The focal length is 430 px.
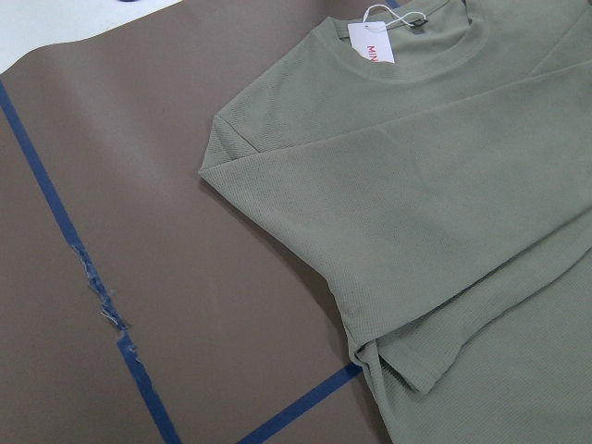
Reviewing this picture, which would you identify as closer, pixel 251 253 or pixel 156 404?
pixel 156 404

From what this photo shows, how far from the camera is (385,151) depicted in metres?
0.397

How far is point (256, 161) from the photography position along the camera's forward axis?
0.385 metres

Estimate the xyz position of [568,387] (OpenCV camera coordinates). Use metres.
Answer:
(0.206, 0.123, 0.324)

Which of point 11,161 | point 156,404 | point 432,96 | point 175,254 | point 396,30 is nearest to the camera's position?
point 156,404

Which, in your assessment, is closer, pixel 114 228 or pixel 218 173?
pixel 114 228

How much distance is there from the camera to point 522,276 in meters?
0.354

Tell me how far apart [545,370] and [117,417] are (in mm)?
318

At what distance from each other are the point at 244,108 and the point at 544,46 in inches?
13.03

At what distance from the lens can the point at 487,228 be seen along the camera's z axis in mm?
371

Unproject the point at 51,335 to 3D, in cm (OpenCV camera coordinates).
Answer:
(-18.3, 8.3, 32.1)

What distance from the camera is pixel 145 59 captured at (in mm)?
423

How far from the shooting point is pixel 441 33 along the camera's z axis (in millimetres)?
458

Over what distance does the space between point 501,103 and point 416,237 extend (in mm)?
176

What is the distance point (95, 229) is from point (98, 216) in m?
0.012

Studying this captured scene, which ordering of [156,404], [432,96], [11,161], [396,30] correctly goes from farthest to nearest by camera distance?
[396,30] > [432,96] > [11,161] > [156,404]

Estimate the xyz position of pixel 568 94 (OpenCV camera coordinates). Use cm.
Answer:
(27.6, -13.2, 43.4)

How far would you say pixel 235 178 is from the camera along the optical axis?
37.7cm

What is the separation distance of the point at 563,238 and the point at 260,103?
0.973 ft

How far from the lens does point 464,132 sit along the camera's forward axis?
1.342 feet

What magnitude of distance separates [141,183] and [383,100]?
0.788 ft

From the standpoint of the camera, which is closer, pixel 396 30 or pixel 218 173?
pixel 218 173

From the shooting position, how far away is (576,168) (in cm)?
39.9
